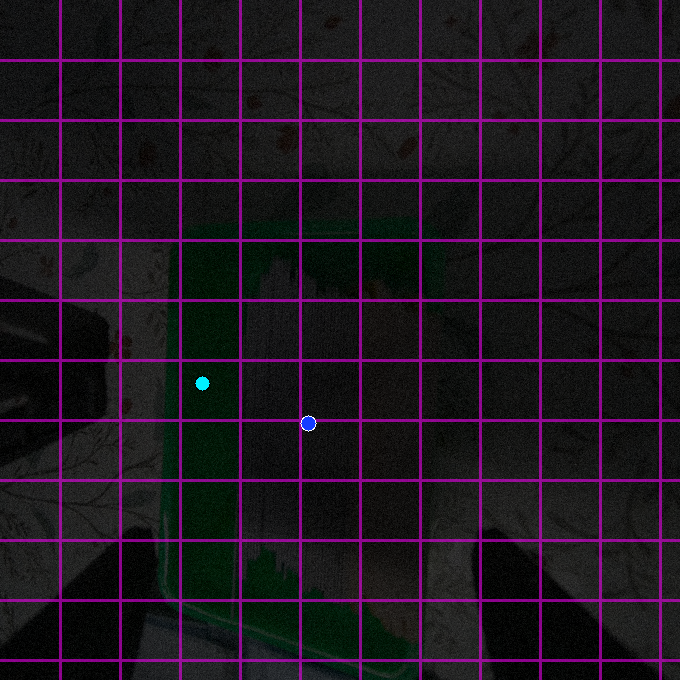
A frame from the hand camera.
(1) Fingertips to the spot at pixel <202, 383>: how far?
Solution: 7.4 cm
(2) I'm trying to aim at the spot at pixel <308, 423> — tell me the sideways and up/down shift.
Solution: 0.1 cm left, 1.4 cm up
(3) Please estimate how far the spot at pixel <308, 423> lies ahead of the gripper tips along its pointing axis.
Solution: 2.9 cm
